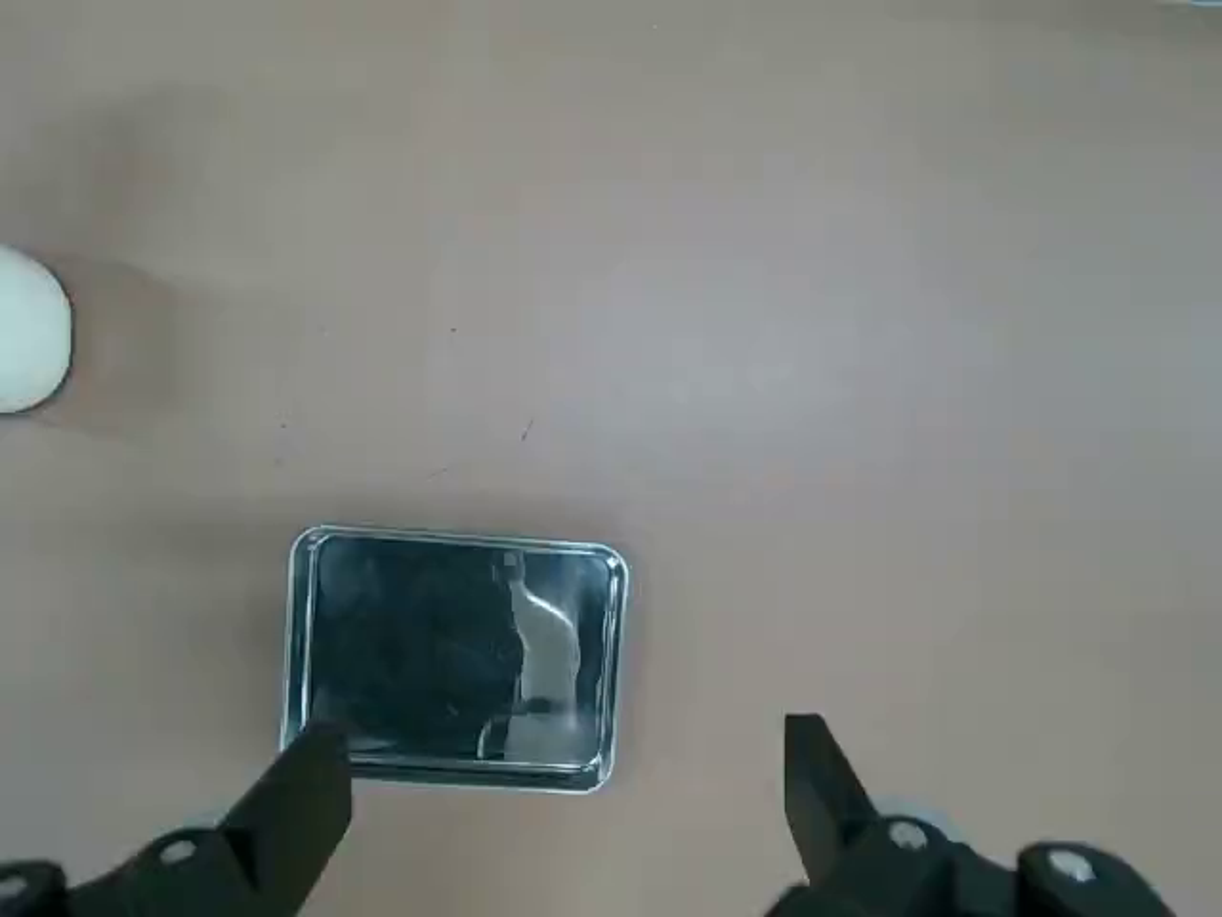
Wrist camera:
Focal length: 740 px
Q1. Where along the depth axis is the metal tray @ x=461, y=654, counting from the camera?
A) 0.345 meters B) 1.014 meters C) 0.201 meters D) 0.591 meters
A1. D

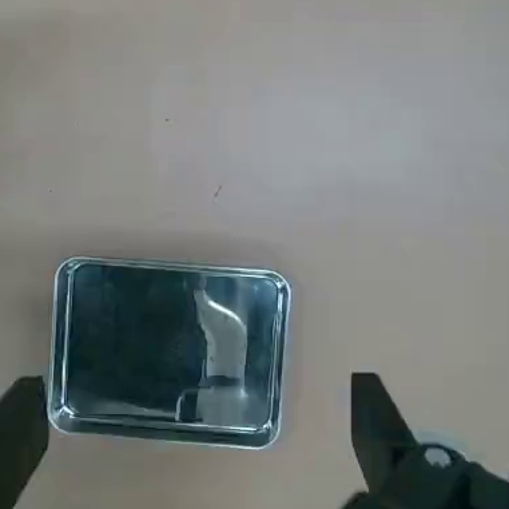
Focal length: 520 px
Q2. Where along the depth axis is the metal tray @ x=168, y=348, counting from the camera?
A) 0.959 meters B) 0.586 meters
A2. B

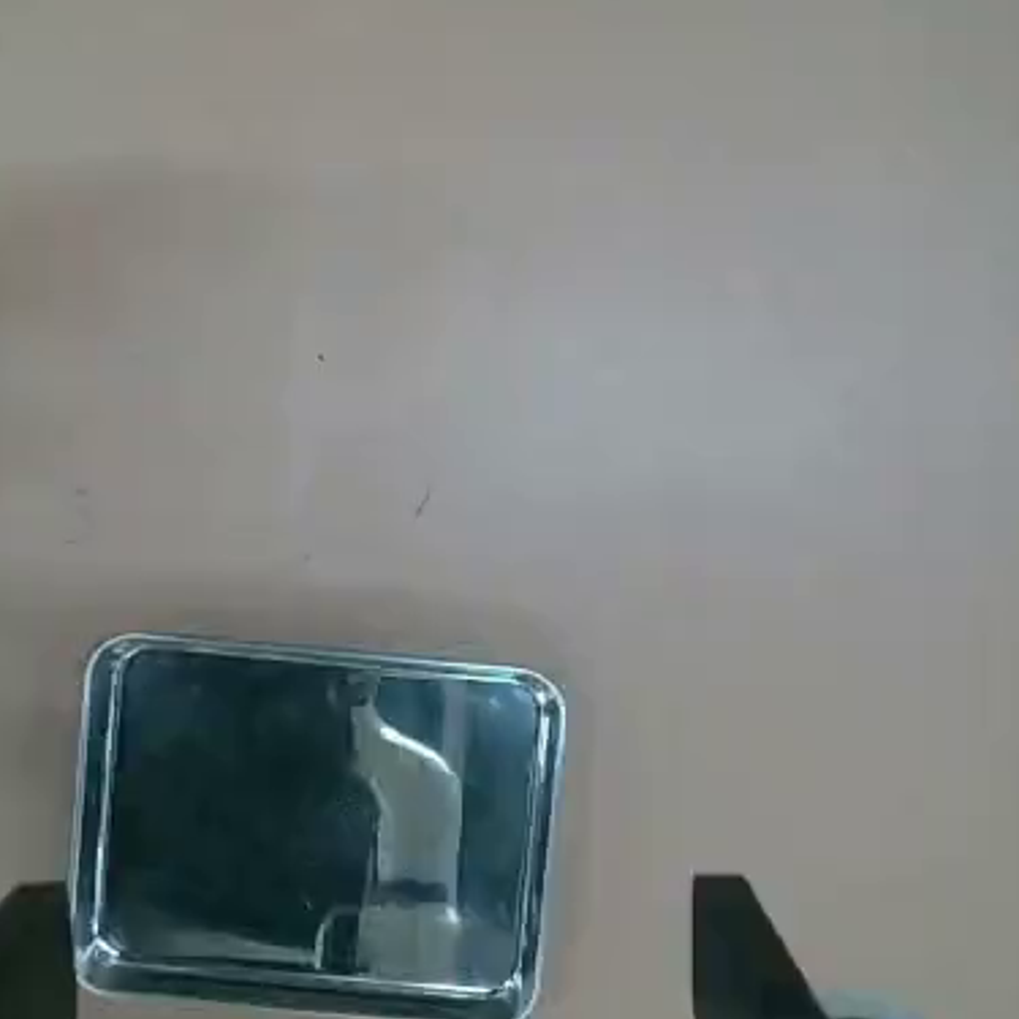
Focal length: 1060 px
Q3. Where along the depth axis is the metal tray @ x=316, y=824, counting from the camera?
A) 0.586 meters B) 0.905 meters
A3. A

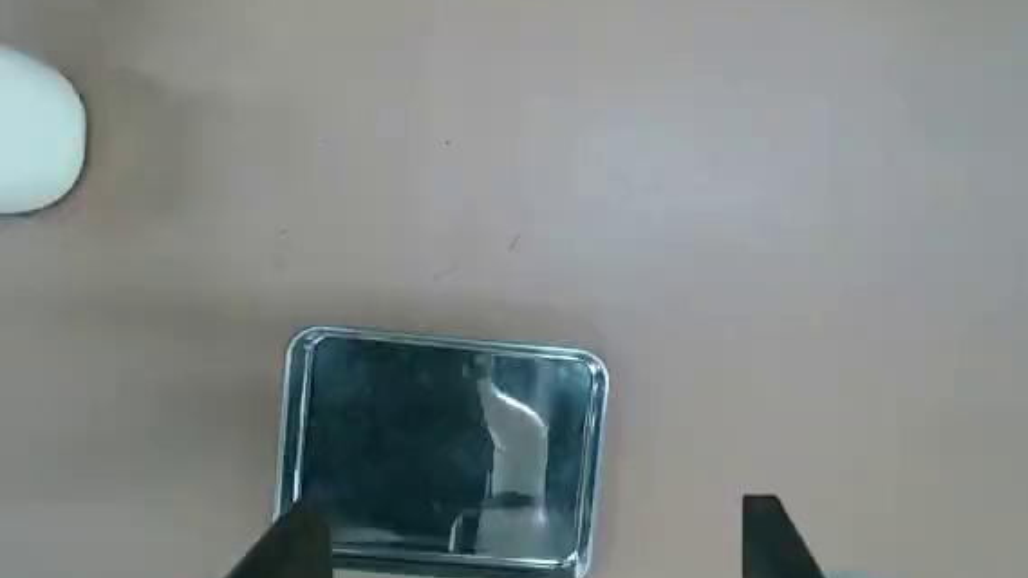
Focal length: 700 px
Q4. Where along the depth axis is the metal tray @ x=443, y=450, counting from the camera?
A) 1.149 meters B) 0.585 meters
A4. B

